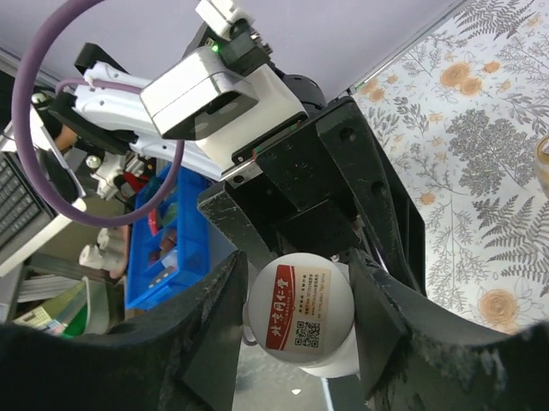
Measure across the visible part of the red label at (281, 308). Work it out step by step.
Actual span ~ 2.7 cm
Edge pixels: (276, 349), (288, 266)
Span in the image = sqrt((288 - 276)**2 + (349 - 266)**2) = 84 px
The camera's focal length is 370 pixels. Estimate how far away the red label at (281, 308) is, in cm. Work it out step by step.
Depth = focal length * actual span / span in the image = 370 * 2.7 / 84 = 11.9 cm
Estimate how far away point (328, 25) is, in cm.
70.0
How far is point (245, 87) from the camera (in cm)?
17.3
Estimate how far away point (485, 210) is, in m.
0.47
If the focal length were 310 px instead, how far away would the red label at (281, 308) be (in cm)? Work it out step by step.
Depth = focal length * actual span / span in the image = 310 * 2.7 / 84 = 10.0 cm
